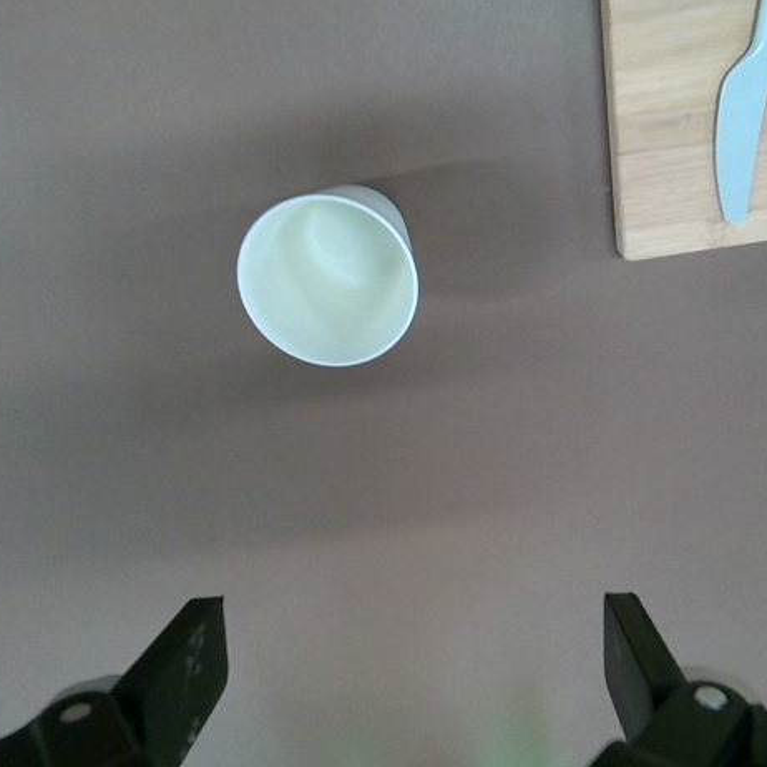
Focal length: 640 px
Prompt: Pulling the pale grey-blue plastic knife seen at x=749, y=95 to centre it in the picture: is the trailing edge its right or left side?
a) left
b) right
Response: b) right

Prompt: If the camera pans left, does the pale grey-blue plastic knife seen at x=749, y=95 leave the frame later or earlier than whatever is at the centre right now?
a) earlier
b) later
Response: a) earlier

